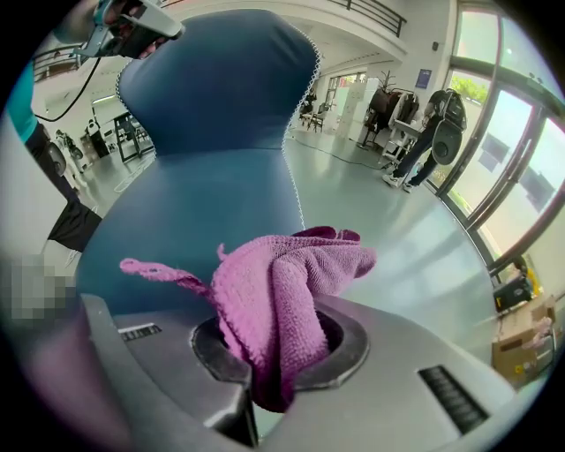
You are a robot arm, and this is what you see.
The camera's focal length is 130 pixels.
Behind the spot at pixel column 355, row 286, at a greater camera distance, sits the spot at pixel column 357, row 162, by 108.5 cm.
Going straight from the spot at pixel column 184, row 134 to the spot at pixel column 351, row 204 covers 107.9 cm.
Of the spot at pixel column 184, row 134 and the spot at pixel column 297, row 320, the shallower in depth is the spot at pixel column 297, row 320.
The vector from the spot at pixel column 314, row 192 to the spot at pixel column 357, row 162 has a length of 119.3 cm.
